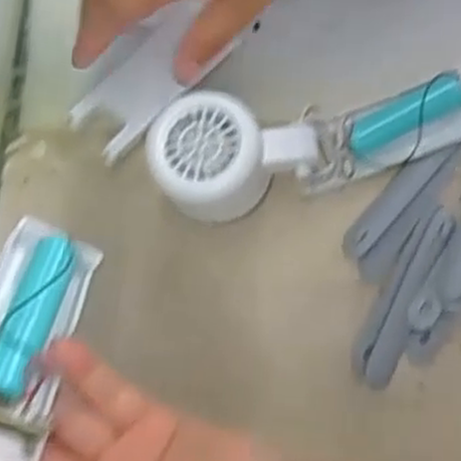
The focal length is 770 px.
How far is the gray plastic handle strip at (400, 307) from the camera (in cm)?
39.8
